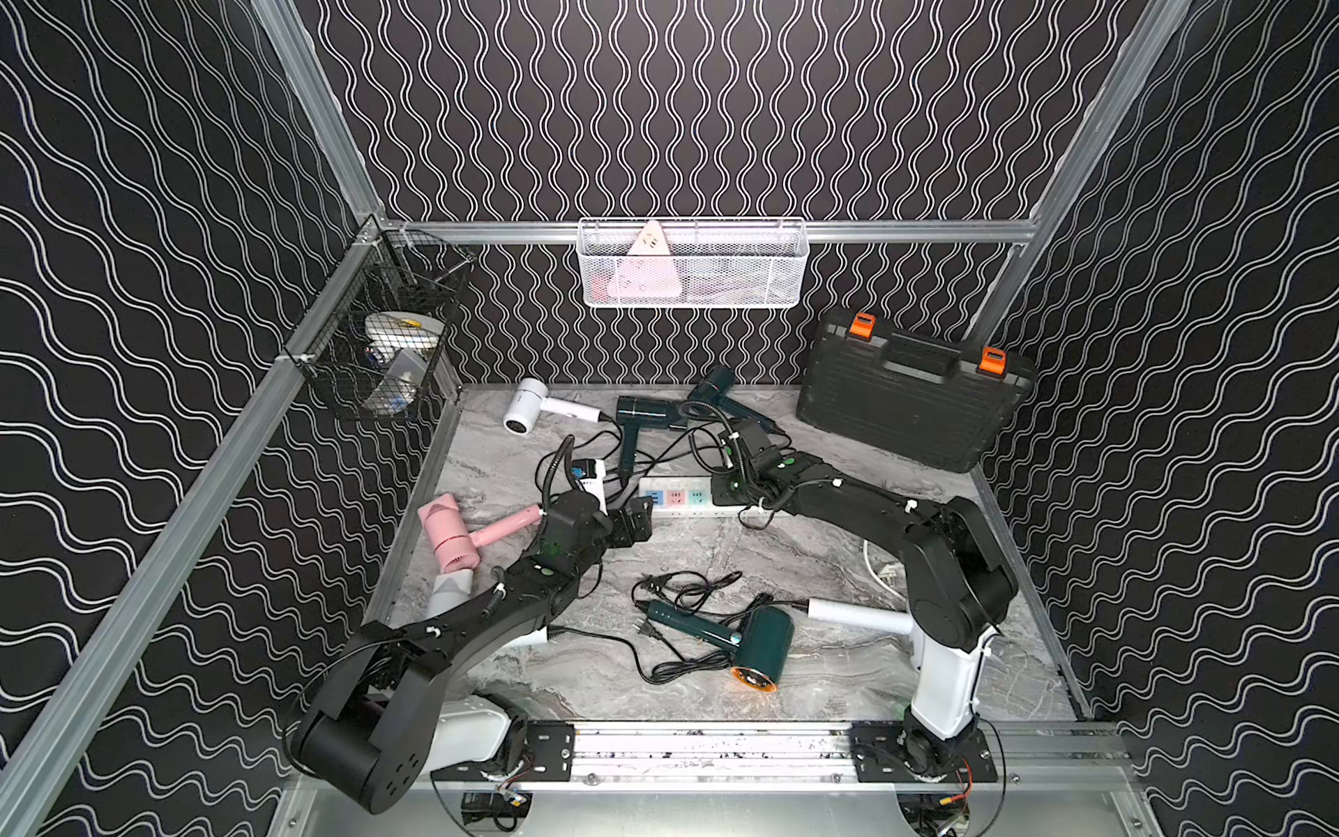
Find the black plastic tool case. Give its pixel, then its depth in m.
(940, 405), 0.952 m
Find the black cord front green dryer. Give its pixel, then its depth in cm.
(697, 589), 87.8 cm
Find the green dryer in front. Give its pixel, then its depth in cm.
(761, 644), 81.5 cm
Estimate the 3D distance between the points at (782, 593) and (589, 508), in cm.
42.7
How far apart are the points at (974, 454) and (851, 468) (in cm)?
22.7
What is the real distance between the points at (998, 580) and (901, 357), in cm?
52.4
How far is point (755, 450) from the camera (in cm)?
74.1
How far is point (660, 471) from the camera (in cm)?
108.2
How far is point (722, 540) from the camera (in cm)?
98.2
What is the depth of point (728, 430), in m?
0.74
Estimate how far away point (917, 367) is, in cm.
94.0
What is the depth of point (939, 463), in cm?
106.5
